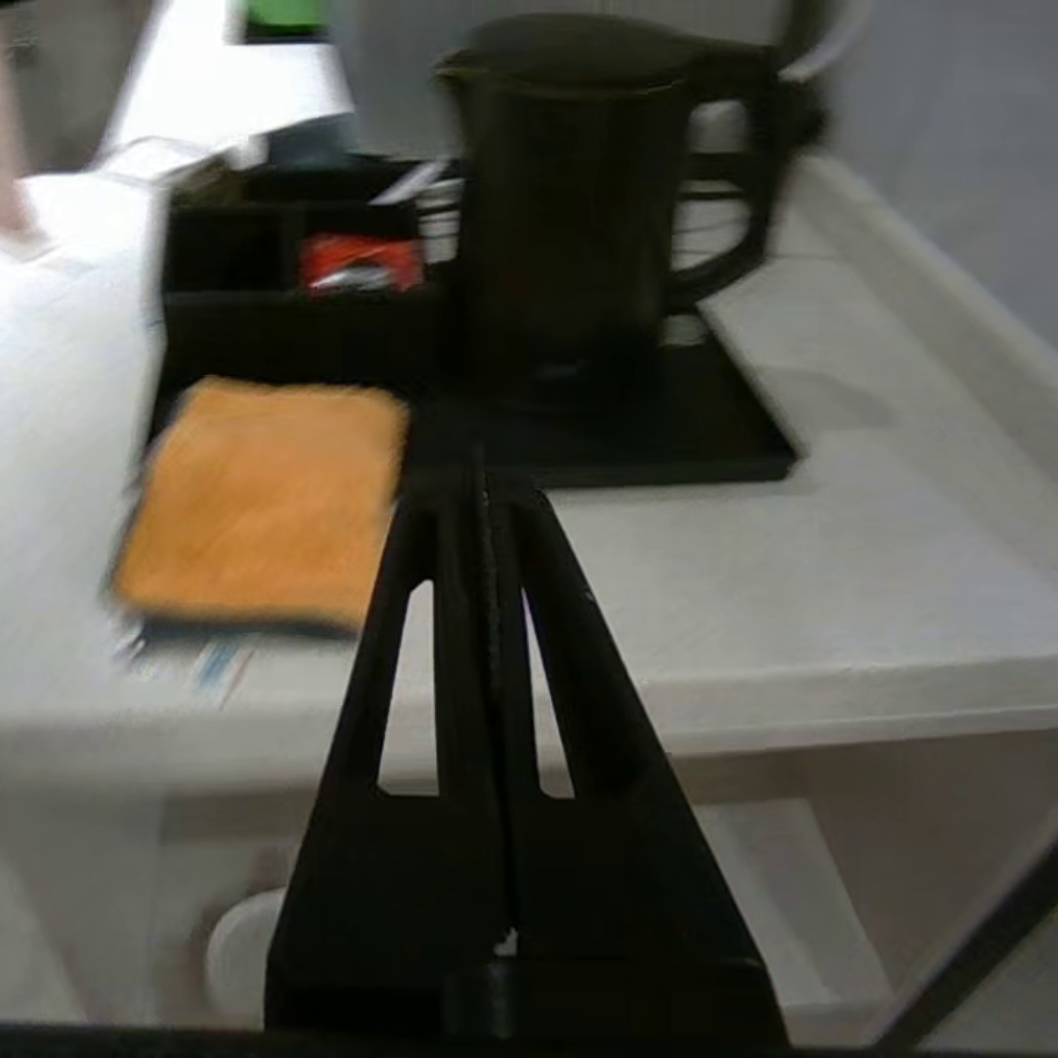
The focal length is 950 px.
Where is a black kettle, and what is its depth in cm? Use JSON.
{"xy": [582, 90], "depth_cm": 43.8}
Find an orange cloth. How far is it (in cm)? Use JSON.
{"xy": [262, 523], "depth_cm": 45.6}
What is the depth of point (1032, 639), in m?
0.431
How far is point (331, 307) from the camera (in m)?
0.538
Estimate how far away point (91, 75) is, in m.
1.724
